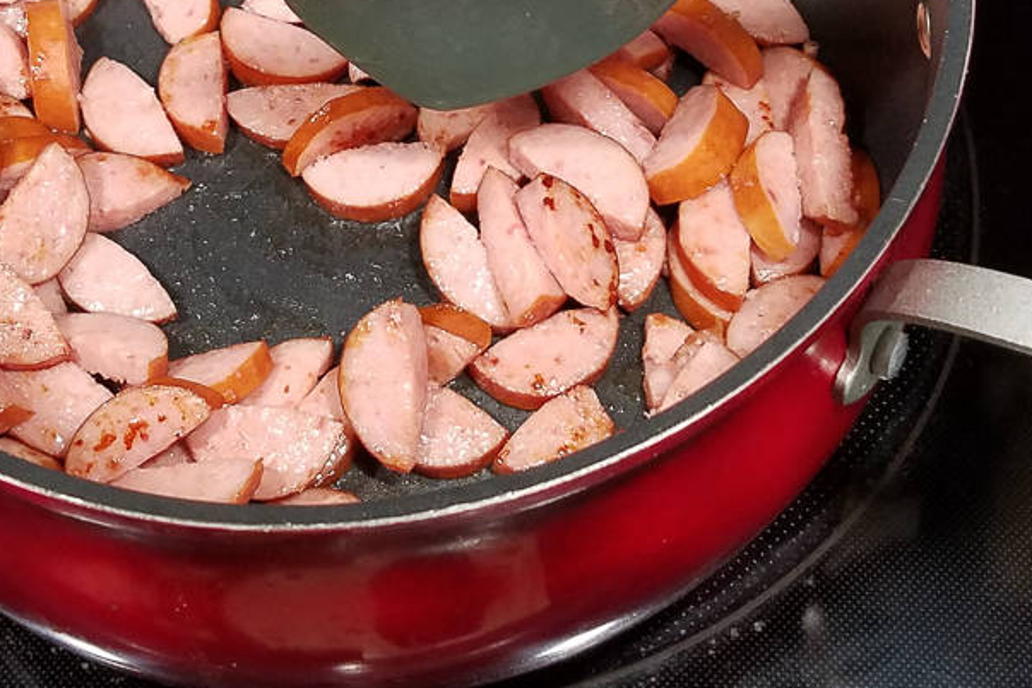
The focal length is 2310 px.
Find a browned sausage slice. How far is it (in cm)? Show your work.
Pixel: (385, 384)
Edges: (385, 303), (387, 468)
Apparent size = √((387 - 385)² + (468 - 303)²) = 165 px
Actual size ≈ 3.5 cm
Depth = focal length · actual size / apparent size = 2310 · 3.5 / 165 = 49.0 cm
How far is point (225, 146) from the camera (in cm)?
55.7
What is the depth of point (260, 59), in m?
0.557
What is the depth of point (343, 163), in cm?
53.7
